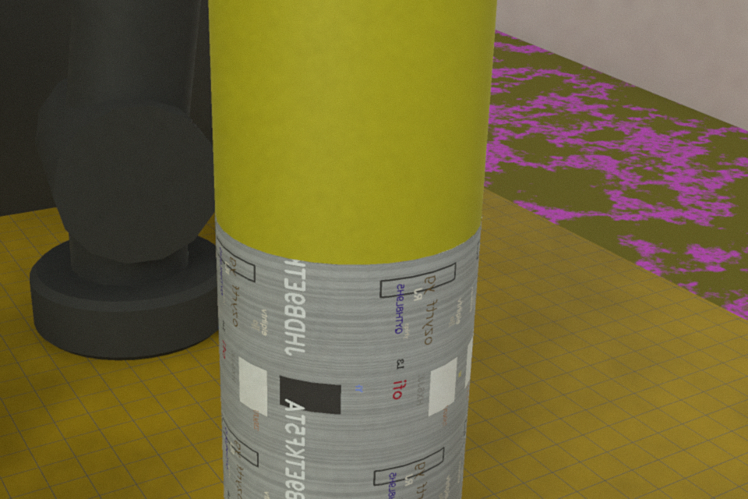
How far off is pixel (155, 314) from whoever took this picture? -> 22.1 inches
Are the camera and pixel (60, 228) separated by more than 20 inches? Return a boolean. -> true
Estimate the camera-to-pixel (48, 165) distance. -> 21.6 inches
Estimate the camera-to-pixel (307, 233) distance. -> 12.3 inches
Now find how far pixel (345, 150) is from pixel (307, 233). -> 1.1 inches
